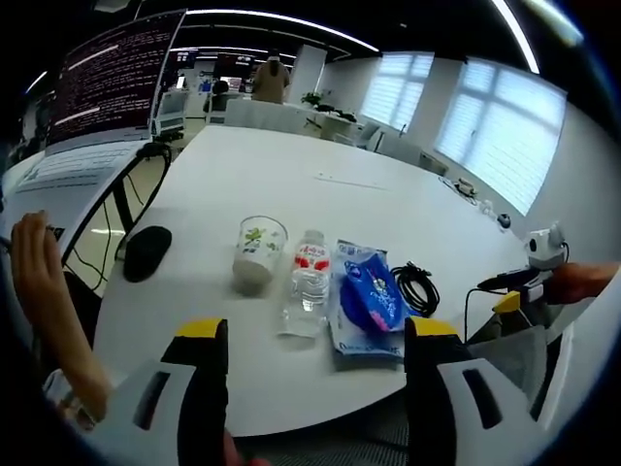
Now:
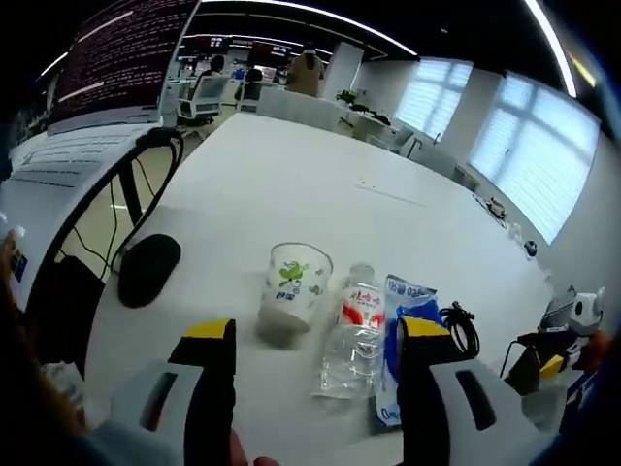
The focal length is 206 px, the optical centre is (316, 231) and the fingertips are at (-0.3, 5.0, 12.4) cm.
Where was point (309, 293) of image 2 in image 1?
[266, 248]
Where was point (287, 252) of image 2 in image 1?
[251, 223]
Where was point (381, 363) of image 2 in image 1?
[337, 307]
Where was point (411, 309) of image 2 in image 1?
[360, 264]
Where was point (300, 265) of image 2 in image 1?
[259, 230]
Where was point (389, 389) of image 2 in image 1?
[345, 327]
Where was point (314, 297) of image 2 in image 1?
[272, 251]
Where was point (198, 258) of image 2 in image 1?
[185, 241]
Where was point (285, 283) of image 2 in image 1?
[249, 243]
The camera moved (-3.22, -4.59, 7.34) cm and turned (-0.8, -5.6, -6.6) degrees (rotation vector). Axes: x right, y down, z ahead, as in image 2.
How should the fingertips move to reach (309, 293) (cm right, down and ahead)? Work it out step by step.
Match in image 1: (266, 248)
Lens distortion: small
With the camera's turn undone = (266, 248) rotated by (0.8, 5.6, 6.6) degrees = (285, 240)
Disparity in y = 240 − 293 = -53 px
Pixels from centre = 240 − 231 = 9 px
Depth = (focal length × move down − pixels from centre × move ahead) ÷ disparity = (206 × (-4.59) − 9 × 7.34) ÷ (-53) = (-945.54 − 66.06) ÷ (-53) = -1011.6 ÷ (-53) = 19.1 cm
Right of the camera ≈ -0.7 cm
Down from the camera ≈ 6.0 cm
From the fingertips = (right, down, depth) − fingertips = (-0.7, 6.0, 19.1) − (-0.3, 5.0, 12.4) = (-0.4, 1.0, 6.7) cm
Between the fingers? no
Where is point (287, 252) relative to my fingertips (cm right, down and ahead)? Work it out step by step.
Match in image 1: (251, 223)
Lens distortion: small
With the camera's turn undone = (251, 223) rotated by (0.8, 5.6, 6.6) degrees = (274, 214)
Disparity in y = 214 − 252 = -38 px
Pixels from centre = 214 − 231 = -17 px
Depth = (focal length × move down − pixels from centre × move ahead) ÷ disparity = (206 × (-4.59) − (-17) × 7.34) ÷ (-38) = (-945.54 − (-124.78)) ÷ (-38) = -820.76 ÷ (-38) = 21.6 cm
Right of the camera = (x − centre x) × depth ÷ focal length = (287 − 316) × 21.6 ÷ 206 = -3.0 cm
Down from the camera = (y − centre y) × depth ÷ focal length = (252 − 231) × 21.6 ÷ 206 = 2.2 cm
From the fingertips = (right, down, depth) − fingertips = (-3.0, 2.2, 21.6) − (-0.3, 5.0, 12.4) = (-2.7, -2.8, 9.2) cm
Between the fingers? no
